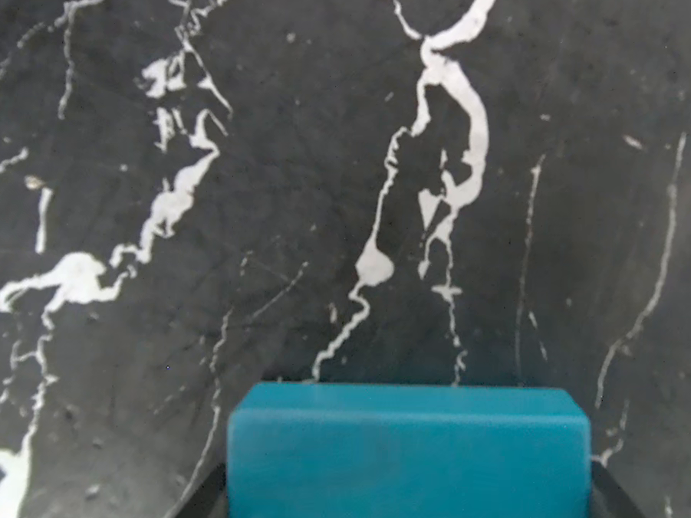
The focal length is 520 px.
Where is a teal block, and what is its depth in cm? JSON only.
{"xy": [402, 493], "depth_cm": 8.2}
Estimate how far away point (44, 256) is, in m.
0.098
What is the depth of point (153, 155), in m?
0.099
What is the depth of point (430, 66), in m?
0.102
